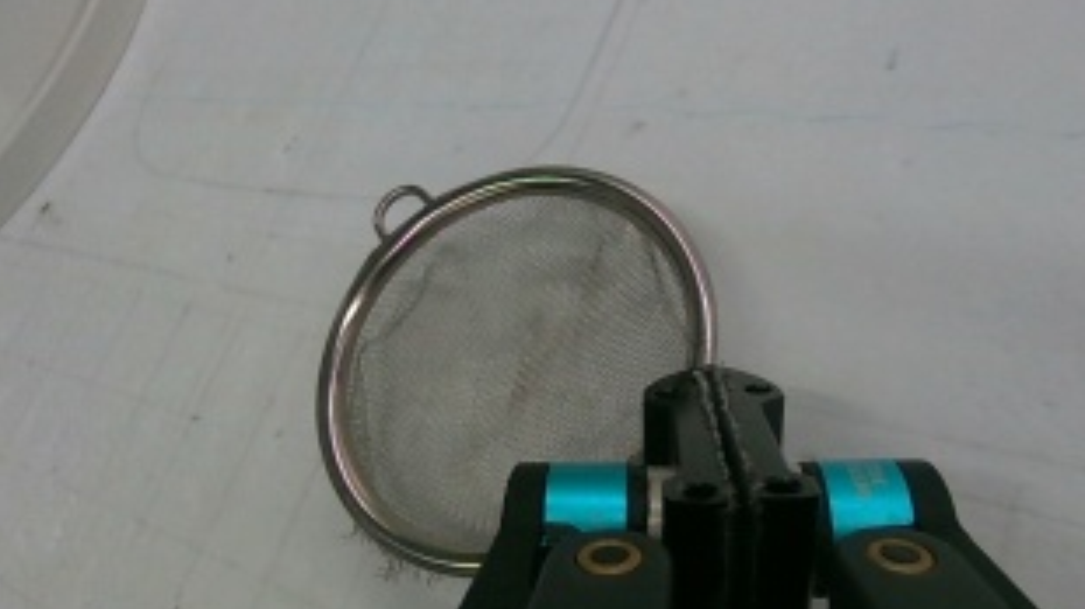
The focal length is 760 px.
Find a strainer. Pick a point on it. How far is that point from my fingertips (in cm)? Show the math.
Where the fingertips would meet: at (685, 449), depth ≈ 11.2 cm
Strainer: at (519, 358), depth ≈ 13.7 cm
Ahead = object depth - fingertip depth = 13.7 - 11.2 = 2.5 cm
Right of the fingertips ≈ -2.8 cm
Down from the fingertips ≈ -1.5 cm
Straight-line distance = sqrt(ahead^2 + right^2 + down^2) = sqrt(2.5^2 + (-2.8)^2 + (-1.5)^2) = 4.0 cm
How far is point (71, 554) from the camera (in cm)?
16.2
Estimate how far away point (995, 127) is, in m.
0.119
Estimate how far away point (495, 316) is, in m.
0.135
